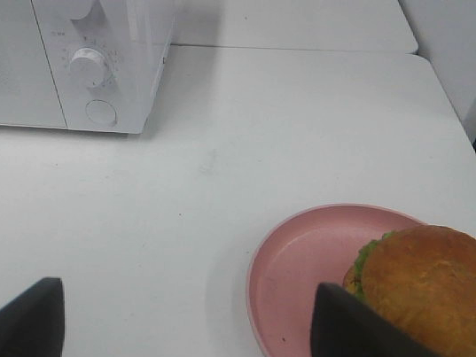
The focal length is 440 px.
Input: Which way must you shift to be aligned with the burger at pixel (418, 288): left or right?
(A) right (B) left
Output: A
